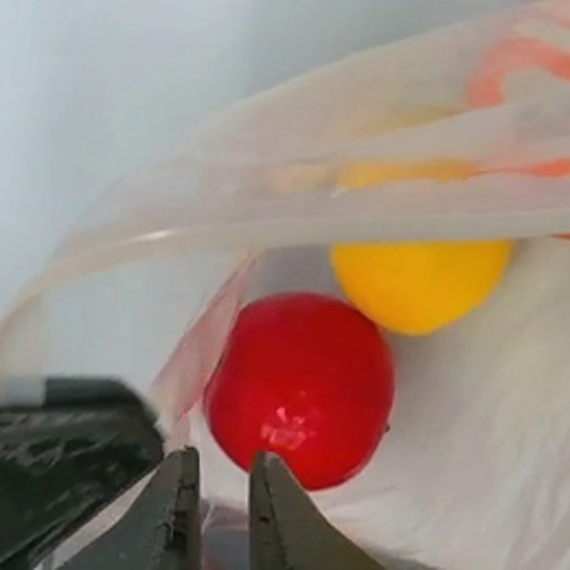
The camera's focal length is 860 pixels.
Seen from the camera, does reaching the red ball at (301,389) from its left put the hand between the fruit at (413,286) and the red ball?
no
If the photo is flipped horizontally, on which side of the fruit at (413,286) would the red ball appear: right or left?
right
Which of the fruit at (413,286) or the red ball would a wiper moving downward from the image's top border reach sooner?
the fruit
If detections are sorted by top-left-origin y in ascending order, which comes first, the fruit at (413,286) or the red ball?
the fruit
